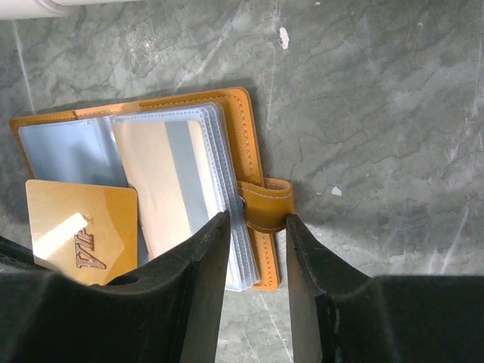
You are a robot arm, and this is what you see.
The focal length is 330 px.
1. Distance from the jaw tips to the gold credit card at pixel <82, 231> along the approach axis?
approx. 0.9 cm
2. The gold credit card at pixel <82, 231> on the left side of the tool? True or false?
true
